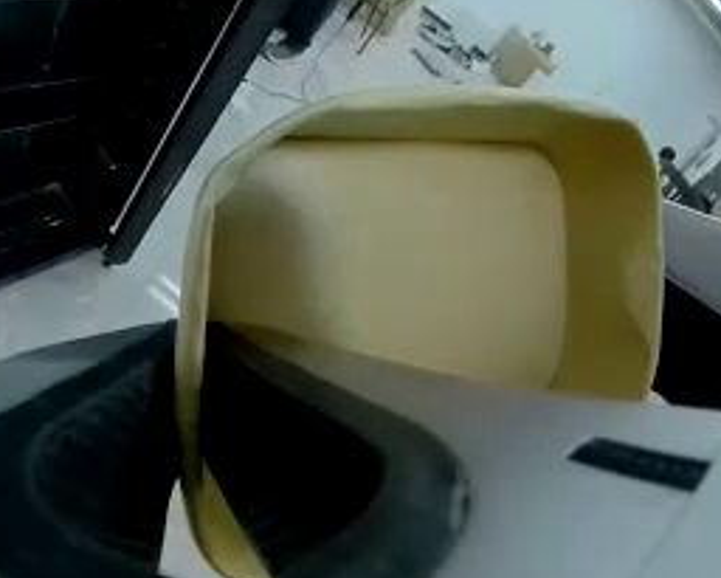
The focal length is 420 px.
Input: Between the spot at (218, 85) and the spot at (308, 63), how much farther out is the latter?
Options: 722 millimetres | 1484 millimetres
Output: 1484 millimetres
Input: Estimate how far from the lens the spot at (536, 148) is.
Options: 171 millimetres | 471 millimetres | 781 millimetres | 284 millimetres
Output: 171 millimetres
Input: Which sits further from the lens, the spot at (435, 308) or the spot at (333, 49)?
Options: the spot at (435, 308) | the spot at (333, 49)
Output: the spot at (333, 49)
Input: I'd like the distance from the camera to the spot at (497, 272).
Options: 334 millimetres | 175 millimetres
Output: 175 millimetres
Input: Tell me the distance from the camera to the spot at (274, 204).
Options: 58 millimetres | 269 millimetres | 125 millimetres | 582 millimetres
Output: 125 millimetres
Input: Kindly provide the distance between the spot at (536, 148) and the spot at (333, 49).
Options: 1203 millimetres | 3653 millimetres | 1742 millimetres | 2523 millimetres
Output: 2523 millimetres
